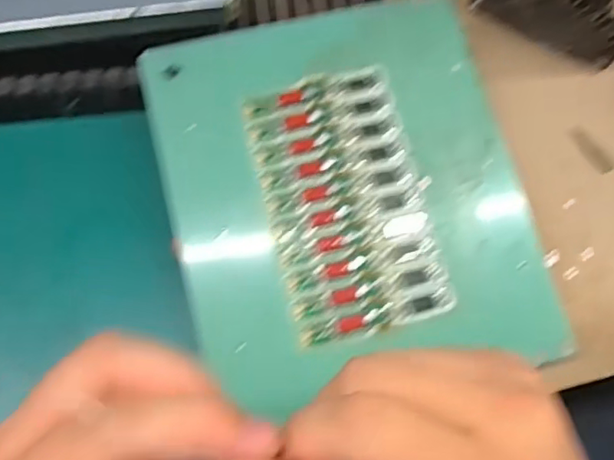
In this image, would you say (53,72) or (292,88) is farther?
(53,72)

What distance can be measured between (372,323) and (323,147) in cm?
11.6

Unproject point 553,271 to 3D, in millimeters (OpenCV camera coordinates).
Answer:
(166, 28, 383)

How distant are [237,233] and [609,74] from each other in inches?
12.10

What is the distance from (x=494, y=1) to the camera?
0.437 meters

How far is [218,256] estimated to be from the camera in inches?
14.22

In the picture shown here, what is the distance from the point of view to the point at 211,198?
1.214 feet

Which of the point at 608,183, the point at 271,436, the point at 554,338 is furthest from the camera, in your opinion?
the point at 608,183

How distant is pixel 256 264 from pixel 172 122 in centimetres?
10.5

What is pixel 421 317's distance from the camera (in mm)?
358

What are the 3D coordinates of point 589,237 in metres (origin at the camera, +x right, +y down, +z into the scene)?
(0.196, 0.005, 0.391)

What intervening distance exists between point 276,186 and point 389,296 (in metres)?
0.100

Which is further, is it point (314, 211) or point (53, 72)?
point (53, 72)

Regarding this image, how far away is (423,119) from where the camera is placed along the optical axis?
1.234ft

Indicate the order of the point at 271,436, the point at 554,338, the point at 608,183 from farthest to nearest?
the point at 608,183 > the point at 554,338 > the point at 271,436

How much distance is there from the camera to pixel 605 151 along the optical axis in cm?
40.9

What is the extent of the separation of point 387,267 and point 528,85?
18.6 centimetres

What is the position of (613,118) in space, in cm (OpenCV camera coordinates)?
(23.0, -8.4, 41.8)

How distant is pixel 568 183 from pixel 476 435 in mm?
289

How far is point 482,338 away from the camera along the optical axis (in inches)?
13.98

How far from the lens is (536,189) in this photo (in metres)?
0.401

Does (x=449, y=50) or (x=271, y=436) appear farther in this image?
(x=449, y=50)

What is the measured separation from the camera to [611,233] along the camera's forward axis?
39.1 centimetres
